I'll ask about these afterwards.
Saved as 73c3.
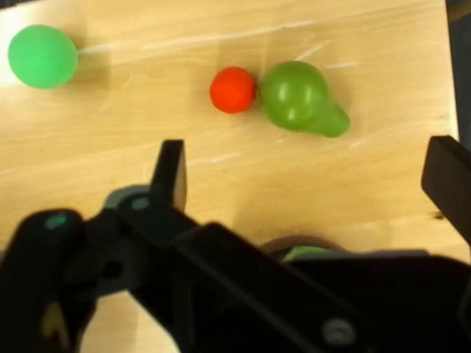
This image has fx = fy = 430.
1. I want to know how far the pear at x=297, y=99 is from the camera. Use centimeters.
The camera is 38.7 cm from the pear at x=297, y=99.
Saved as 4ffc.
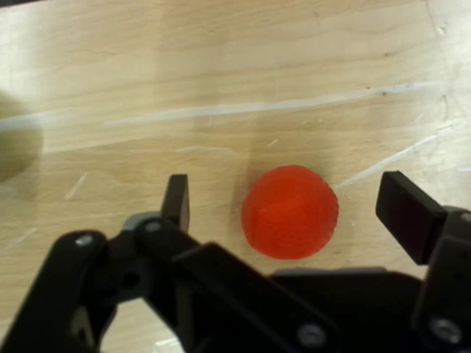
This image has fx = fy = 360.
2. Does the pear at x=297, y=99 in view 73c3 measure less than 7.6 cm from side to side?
Yes.
